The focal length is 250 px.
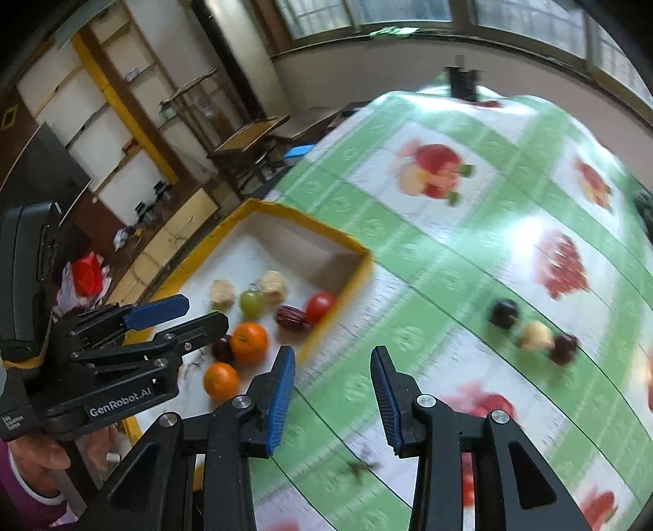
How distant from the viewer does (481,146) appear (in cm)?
23.7

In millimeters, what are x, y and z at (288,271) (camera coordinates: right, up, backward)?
(-42, 20, -263)

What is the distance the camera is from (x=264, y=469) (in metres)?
0.174

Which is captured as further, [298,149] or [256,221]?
[298,149]

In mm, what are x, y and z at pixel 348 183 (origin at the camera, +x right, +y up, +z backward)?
(24, 128, -284)

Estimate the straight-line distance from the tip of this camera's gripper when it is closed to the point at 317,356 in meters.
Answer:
0.090

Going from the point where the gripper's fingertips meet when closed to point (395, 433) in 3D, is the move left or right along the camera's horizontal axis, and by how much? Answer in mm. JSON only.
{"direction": "right", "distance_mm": 20}

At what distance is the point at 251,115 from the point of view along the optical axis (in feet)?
4.611

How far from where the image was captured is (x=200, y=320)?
0.460 ft

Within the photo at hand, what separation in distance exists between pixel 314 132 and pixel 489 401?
131.3 cm

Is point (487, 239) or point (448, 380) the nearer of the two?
point (448, 380)

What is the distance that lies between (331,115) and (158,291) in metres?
1.266

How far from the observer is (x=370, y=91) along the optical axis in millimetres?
1130

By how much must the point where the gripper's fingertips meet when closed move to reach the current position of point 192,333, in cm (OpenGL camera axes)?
(-8.2, 1.1, -0.3)

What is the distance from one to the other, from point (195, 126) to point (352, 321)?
1.687 m

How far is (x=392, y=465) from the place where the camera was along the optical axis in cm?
15.3

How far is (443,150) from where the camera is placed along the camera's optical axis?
252 millimetres

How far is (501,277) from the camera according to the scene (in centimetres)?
19.6

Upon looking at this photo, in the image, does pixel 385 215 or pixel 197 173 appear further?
pixel 197 173

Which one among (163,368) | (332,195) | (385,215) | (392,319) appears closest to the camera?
(163,368)

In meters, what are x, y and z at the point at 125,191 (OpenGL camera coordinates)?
(-1.481, 0.719, -1.286)

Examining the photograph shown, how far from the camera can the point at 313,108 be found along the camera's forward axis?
1231 millimetres

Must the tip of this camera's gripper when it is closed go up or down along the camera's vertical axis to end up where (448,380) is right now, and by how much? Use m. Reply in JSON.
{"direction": "down", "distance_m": 0.035}

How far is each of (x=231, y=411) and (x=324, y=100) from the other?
1.834 metres

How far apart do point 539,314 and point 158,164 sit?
6.870 feet

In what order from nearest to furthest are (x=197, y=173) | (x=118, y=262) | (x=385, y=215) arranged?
(x=385, y=215) → (x=118, y=262) → (x=197, y=173)

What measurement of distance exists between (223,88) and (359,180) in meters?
1.642
